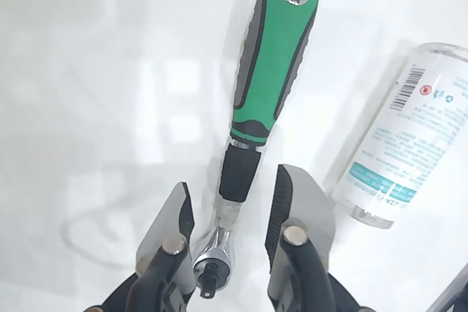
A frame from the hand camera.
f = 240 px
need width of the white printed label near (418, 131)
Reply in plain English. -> The white printed label near (418, 131) is roughly 3.9 cm across.
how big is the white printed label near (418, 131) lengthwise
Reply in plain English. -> Tip to tip, the white printed label near (418, 131) measures about 9.9 cm.
